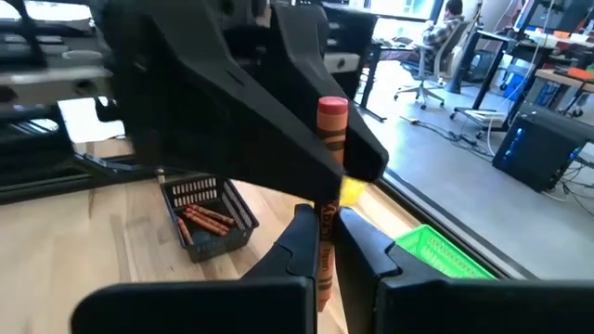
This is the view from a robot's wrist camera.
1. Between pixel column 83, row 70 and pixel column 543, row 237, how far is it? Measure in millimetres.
2593mm
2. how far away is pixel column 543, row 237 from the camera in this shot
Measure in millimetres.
2001mm
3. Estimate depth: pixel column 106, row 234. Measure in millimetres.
460mm
